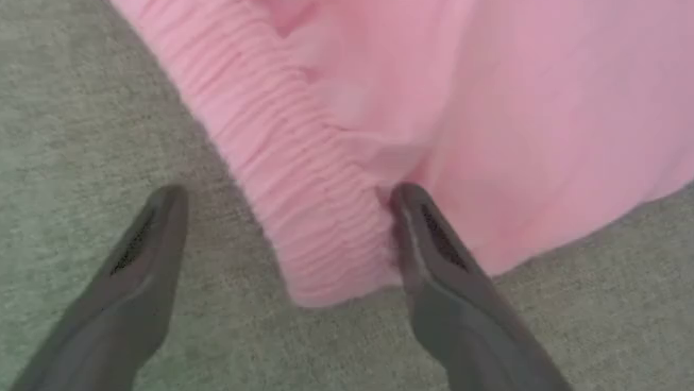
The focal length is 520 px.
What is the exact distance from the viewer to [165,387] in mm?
103

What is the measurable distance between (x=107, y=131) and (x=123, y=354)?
48 mm

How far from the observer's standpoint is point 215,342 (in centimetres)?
10.7

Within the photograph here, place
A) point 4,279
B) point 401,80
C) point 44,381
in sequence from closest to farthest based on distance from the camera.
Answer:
1. point 44,381
2. point 4,279
3. point 401,80

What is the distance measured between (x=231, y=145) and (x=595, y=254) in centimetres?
9.4

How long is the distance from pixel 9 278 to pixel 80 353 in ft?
0.130

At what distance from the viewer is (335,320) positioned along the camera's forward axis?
11.5 centimetres

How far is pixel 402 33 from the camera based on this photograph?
119mm

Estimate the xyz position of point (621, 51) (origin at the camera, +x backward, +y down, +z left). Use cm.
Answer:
(-13.7, -3.7, -7.1)

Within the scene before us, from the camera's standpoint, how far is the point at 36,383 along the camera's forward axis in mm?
63

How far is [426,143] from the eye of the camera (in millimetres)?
117

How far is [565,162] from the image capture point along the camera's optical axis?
0.131 meters

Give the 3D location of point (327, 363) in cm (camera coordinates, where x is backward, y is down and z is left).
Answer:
(-11.4, 3.4, 0.4)

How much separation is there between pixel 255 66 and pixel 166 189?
0.029 meters

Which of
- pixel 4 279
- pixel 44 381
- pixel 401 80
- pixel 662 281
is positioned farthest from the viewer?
pixel 662 281

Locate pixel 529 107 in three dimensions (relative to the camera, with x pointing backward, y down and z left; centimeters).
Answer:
(-12.9, -2.1, -4.4)

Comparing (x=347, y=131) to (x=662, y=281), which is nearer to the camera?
(x=347, y=131)

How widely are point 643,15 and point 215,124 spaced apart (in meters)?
0.119

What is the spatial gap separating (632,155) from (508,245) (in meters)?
0.043

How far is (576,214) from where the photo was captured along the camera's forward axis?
132 mm

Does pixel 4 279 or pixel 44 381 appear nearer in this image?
pixel 44 381

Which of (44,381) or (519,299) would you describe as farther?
(519,299)

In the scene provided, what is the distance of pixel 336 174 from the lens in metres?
0.101
